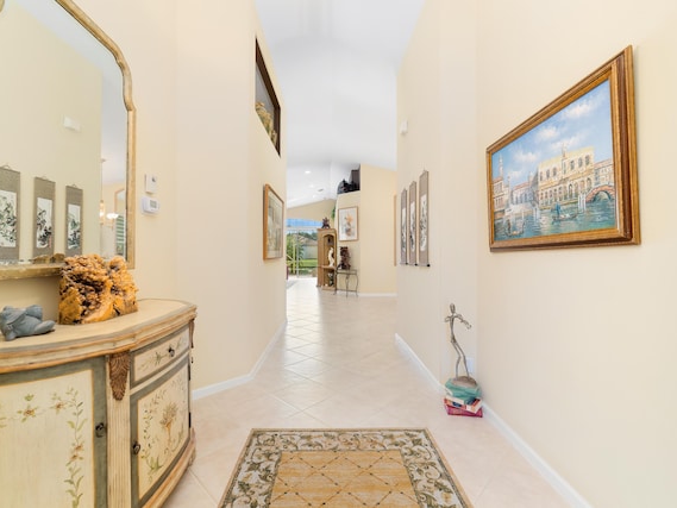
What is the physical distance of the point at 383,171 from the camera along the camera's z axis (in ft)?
27.7

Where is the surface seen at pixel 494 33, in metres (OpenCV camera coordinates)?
(1.08, -1.53, 2.23)

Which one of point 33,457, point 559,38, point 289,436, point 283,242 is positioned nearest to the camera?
point 33,457

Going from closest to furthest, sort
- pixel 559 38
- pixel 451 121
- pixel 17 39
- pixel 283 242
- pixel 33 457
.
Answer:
pixel 33 457
pixel 17 39
pixel 559 38
pixel 451 121
pixel 283 242

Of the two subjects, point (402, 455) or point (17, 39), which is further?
point (402, 455)

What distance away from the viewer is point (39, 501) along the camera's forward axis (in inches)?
36.4

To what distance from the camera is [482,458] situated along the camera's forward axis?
5.99 ft

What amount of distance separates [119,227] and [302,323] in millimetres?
3831

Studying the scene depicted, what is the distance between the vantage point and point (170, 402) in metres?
1.41

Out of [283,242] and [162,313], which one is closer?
[162,313]

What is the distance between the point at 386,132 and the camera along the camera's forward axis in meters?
6.15

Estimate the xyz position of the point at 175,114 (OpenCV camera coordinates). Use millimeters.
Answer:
(-1273, -1082, 2355)

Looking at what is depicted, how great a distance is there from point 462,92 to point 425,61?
701 mm

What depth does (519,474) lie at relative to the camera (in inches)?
67.3

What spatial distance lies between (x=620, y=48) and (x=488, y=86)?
107cm

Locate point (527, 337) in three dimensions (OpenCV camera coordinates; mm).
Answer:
(1090, 484, 1865)

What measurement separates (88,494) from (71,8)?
203 cm

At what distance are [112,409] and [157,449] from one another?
1.20 ft

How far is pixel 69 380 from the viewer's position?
977 mm

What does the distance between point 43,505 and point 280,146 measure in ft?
14.1

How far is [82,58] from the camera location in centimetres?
147

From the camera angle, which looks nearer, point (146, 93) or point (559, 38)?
point (559, 38)

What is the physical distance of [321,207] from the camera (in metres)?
14.2
